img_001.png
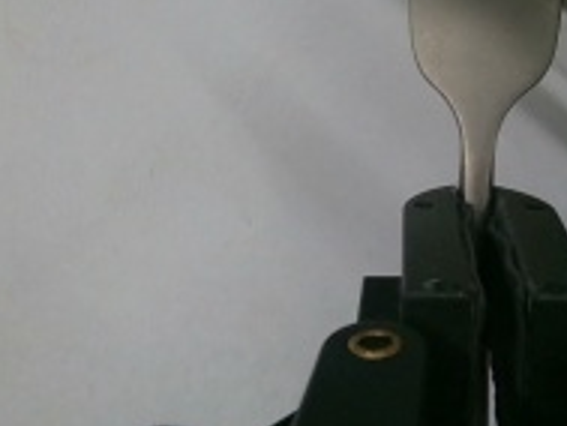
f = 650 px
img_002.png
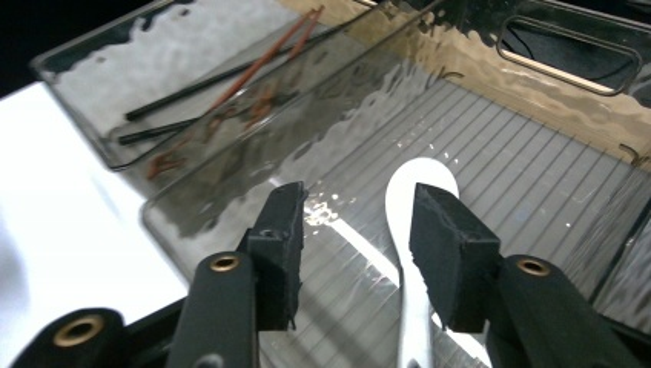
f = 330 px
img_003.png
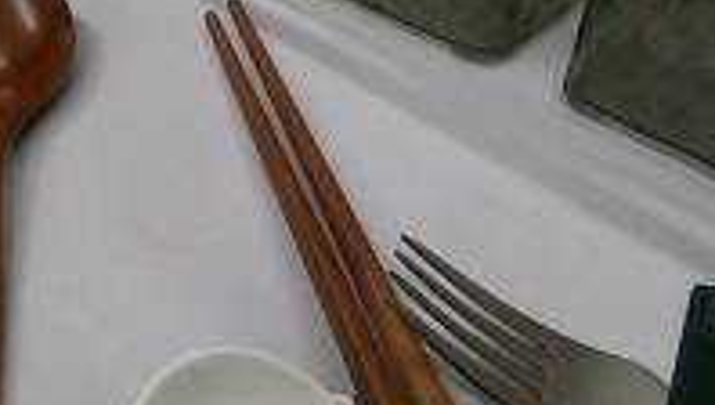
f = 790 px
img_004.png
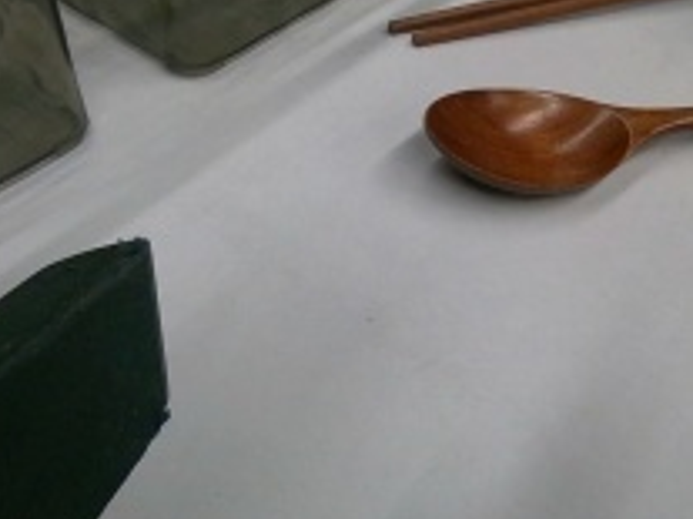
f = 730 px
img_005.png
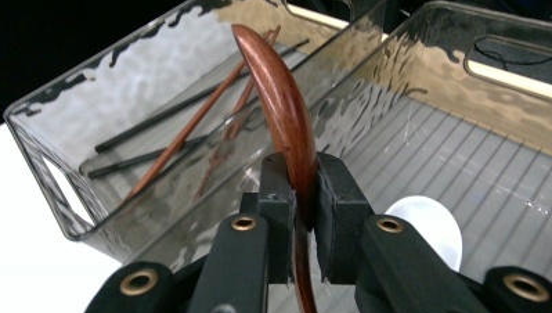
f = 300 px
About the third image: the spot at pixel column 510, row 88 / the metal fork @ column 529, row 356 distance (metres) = 0.09
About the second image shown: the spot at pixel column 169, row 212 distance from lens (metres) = 0.16
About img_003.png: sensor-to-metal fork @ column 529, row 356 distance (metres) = 0.17
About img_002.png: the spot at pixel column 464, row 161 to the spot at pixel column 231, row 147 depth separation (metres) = 0.06
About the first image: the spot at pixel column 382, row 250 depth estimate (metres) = 0.16
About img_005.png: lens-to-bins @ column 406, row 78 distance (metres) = 0.24
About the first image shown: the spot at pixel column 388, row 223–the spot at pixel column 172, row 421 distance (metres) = 0.07
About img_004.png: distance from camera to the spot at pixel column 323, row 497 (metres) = 0.16
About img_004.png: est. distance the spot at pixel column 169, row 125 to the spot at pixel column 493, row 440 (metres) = 0.13
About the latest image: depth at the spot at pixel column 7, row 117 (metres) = 0.21
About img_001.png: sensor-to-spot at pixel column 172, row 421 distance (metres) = 0.15
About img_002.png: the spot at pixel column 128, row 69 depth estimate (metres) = 0.28
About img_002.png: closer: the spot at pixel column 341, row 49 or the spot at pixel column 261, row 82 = spot at pixel column 261, row 82
